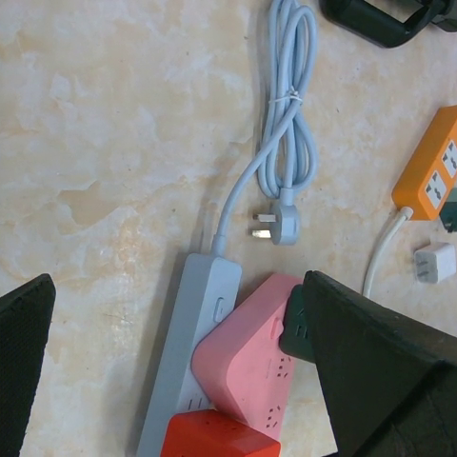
What's the white plug located at (x=436, y=259)'s width?
[1] 7.3 cm
[2] 4.9 cm
2

For this image, determine the depth of the white plug located at (x=436, y=259).
[1] 10.3 cm
[2] 47.9 cm
[3] 22.2 cm
[4] 4.8 cm
2

